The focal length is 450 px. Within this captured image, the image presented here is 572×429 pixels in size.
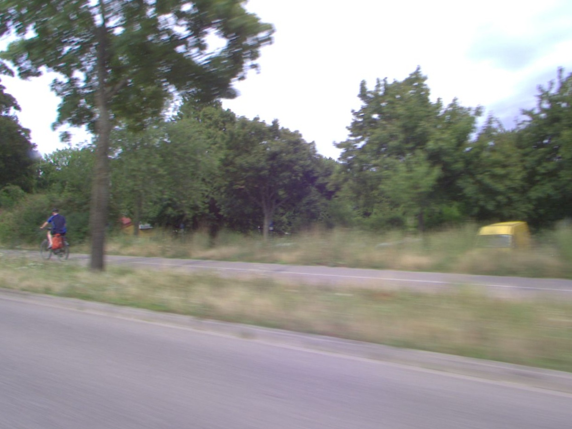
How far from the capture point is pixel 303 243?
14780mm

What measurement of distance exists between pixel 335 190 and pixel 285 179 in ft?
14.7

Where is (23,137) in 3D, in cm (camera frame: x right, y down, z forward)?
(-1118, -317, 2024)

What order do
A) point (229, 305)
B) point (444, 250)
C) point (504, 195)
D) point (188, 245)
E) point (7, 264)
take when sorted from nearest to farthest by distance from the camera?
1. point (229, 305)
2. point (444, 250)
3. point (7, 264)
4. point (188, 245)
5. point (504, 195)

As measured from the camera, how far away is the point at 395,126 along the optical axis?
24.8m

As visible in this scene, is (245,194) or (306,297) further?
(245,194)

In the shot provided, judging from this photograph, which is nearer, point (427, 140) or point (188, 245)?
point (188, 245)

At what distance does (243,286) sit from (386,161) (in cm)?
1666

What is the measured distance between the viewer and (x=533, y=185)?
2887 cm

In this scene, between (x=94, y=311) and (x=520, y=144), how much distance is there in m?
29.0

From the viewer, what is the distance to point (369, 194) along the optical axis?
29821mm

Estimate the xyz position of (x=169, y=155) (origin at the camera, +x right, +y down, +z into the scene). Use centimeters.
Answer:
(-657, -322, 2633)

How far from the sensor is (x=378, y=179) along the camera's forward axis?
28.4 m

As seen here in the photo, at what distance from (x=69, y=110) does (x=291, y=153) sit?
19.4 meters

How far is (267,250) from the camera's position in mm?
15923

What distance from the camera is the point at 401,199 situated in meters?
16.2

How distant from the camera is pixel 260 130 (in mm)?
32232

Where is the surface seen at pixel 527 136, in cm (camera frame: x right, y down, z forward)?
(1505, -470, 2728)

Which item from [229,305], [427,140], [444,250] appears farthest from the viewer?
[427,140]

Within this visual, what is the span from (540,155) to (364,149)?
428 inches

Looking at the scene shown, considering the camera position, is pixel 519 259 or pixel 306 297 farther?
pixel 519 259

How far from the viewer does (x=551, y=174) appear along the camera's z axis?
88.7ft

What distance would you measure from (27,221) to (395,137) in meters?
20.3
